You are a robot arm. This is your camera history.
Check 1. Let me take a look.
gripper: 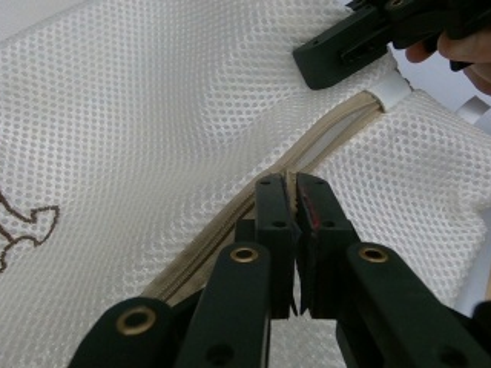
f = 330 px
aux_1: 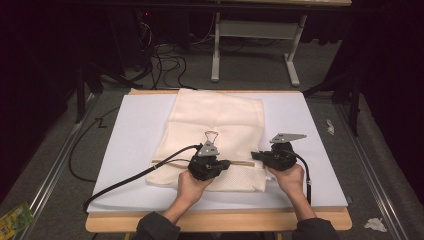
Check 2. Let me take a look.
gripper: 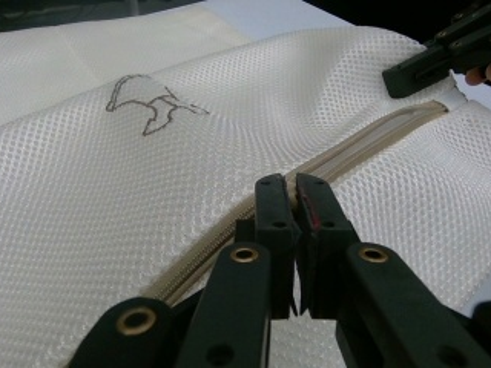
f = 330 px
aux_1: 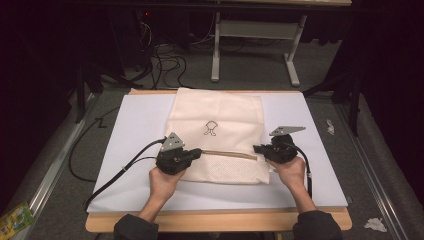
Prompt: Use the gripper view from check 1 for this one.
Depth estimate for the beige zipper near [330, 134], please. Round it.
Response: roughly 17 centimeters

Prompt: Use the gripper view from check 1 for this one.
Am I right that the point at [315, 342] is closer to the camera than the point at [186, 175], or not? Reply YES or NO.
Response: YES

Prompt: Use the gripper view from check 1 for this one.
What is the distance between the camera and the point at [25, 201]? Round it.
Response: roughly 18 centimeters

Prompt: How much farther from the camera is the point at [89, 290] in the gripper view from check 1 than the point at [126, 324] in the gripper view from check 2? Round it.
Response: 8 centimeters

